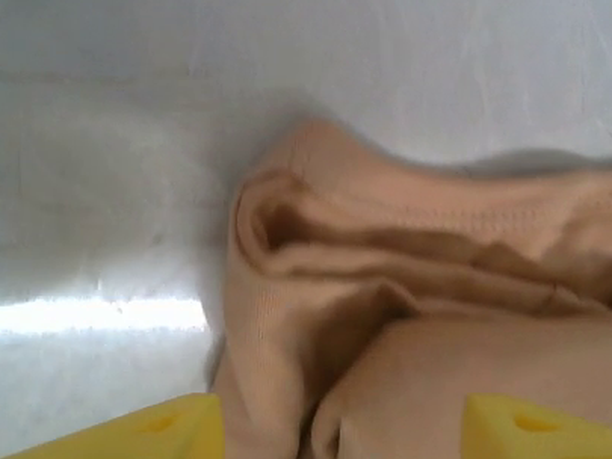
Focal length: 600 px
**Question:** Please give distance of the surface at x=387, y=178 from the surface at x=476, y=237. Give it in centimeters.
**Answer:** Roughly 3.2 cm in a straight line.

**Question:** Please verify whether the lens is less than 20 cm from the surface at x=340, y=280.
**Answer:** yep

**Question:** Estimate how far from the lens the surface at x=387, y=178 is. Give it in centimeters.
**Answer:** 12.6 cm or so.

